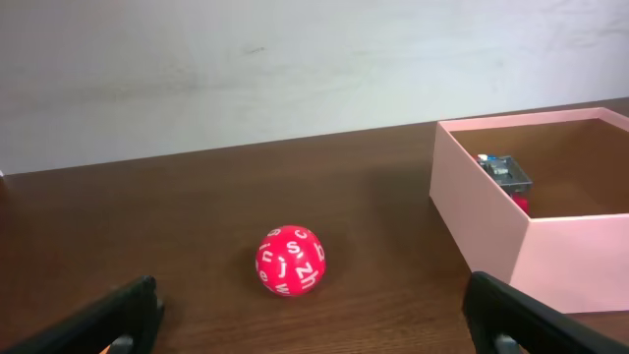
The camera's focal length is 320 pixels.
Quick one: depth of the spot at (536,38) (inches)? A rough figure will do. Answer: The camera is 23 inches from the spot at (536,38).
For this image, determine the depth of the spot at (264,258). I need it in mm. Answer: It's roughly 275 millimeters from the lens.
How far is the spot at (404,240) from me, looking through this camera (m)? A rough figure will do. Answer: The spot at (404,240) sits about 0.36 meters away.
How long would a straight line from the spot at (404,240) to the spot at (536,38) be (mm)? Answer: The distance is about 503 millimeters.
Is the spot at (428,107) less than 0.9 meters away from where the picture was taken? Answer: Yes
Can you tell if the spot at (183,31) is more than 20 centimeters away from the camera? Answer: Yes
